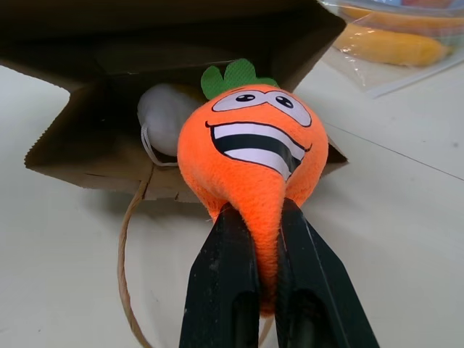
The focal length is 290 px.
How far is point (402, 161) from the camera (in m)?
0.254
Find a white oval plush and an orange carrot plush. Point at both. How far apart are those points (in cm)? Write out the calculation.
White oval plush: pixel (164, 108), depth ≈ 19.2 cm
Orange carrot plush: pixel (254, 146), depth ≈ 8.5 cm
Gap in the image plane ≈ 6.1 cm
Depth gap = 19.2 − 8.5 = 10.7 cm
Distance = √(gap in the image plane² + depth gap²) = √(6.1² + 10.7²) = 12.3 cm
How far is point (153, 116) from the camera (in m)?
0.189
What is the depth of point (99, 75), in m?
0.221
